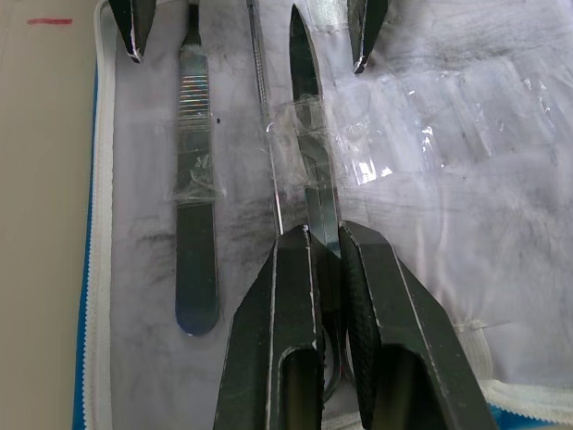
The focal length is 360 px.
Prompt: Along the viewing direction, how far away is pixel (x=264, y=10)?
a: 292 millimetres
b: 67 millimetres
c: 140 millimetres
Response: c

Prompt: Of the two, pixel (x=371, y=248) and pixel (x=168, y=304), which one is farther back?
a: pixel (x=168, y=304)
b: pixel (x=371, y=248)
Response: a

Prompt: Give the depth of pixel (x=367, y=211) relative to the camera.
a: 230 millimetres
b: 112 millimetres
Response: b

